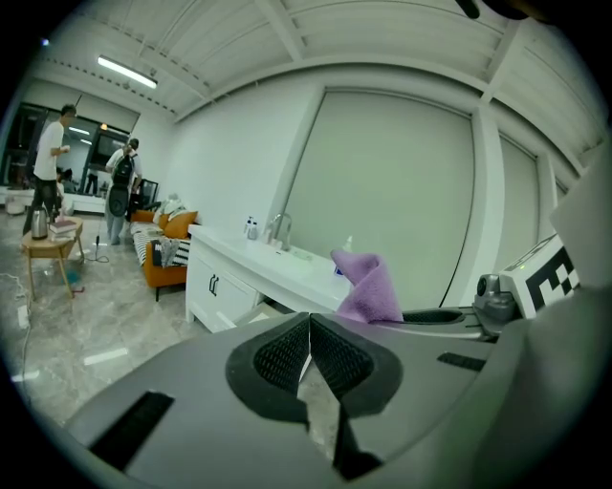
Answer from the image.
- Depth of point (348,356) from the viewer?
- 58 millimetres
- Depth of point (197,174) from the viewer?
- 1583 millimetres
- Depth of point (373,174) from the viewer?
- 1032 millimetres
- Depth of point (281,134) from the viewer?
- 1141 millimetres
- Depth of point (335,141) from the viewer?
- 1142 millimetres
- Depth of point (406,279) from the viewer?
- 951 millimetres
